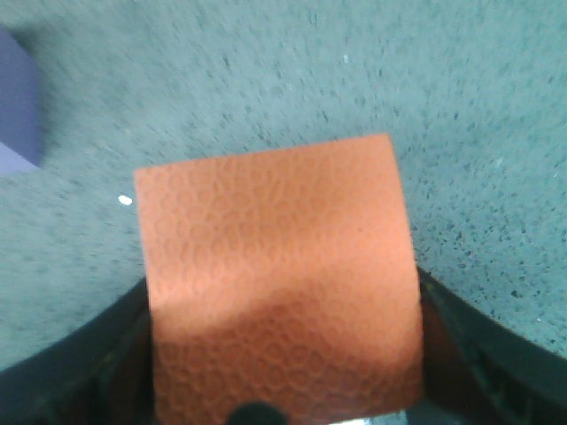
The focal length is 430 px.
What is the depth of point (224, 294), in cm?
8.9
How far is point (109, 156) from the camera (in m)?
0.22
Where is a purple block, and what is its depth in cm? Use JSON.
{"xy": [20, 143], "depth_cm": 20.1}
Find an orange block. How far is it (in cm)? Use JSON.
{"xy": [282, 276], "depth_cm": 9.1}
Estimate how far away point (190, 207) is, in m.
0.09
